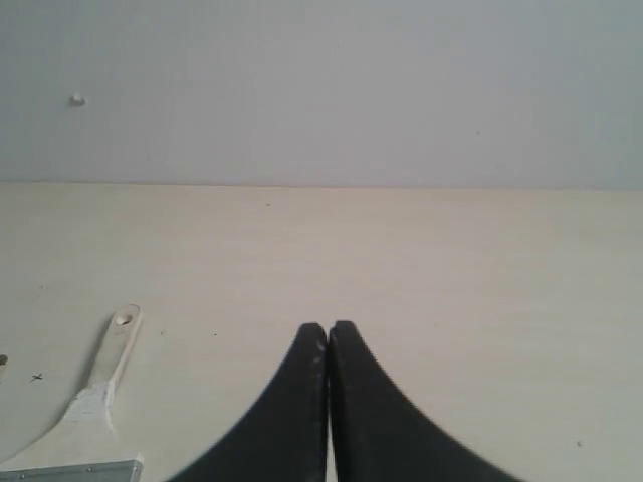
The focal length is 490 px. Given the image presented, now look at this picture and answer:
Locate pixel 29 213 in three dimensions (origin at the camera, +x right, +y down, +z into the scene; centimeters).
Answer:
(-37.0, -1.0, 63.8)

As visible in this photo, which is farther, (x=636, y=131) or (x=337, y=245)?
(x=636, y=131)

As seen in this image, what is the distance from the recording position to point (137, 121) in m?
0.691

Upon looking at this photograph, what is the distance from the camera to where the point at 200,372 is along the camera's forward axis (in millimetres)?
391

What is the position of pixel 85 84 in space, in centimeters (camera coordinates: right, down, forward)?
(-31.7, -18.5, 67.6)

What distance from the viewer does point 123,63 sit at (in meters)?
0.655

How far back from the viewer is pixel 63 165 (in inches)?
29.20

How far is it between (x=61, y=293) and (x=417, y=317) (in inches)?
13.50

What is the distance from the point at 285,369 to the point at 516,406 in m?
0.318

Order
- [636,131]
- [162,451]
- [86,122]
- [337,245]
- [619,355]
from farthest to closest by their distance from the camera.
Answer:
1. [86,122]
2. [636,131]
3. [337,245]
4. [619,355]
5. [162,451]

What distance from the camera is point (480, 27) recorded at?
57.9 centimetres

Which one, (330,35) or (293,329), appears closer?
(293,329)

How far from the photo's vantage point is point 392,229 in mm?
580

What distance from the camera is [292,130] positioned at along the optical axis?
66.7 centimetres

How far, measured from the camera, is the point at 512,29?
22.65 inches

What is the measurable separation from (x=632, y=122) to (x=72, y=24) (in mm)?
709

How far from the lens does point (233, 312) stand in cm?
45.2

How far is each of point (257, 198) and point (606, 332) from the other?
42.3 centimetres

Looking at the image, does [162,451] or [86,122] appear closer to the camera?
[162,451]

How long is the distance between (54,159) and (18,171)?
69mm

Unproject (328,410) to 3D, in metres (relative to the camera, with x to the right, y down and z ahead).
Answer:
(0.002, 0.039, 0.103)

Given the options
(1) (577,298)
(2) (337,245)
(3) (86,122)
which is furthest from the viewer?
(3) (86,122)

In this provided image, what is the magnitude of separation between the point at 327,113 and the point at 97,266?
0.332 metres
